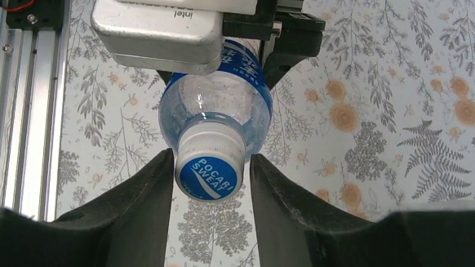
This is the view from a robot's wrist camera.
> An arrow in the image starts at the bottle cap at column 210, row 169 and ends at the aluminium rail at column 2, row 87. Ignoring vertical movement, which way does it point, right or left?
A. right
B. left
B
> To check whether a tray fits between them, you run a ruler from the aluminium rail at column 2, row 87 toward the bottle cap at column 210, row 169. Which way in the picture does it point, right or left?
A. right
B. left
A
